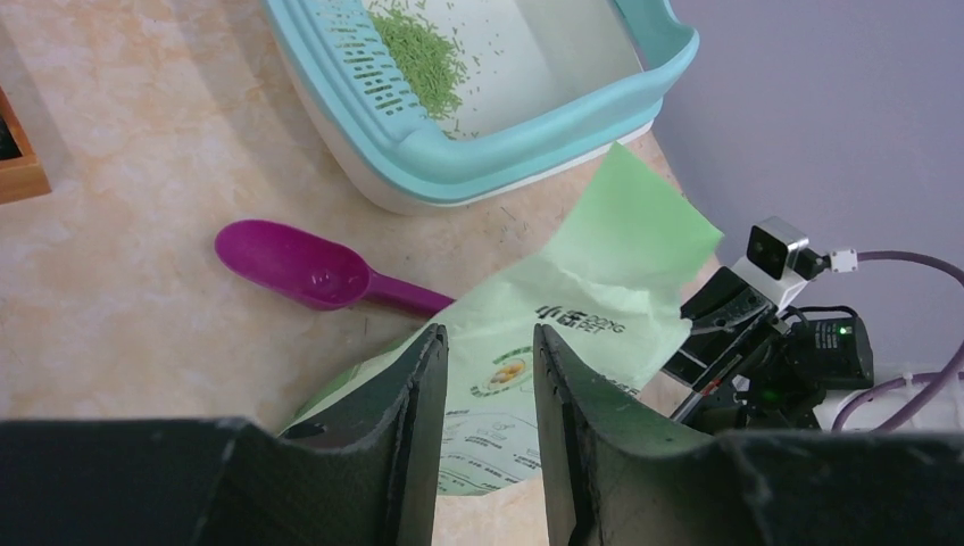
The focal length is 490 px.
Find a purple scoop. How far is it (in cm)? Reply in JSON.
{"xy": [309, 267], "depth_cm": 41.9}
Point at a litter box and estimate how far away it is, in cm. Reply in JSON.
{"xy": [587, 51], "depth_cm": 70.3}
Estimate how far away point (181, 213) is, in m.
0.395
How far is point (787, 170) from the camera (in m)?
0.757
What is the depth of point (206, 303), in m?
0.388
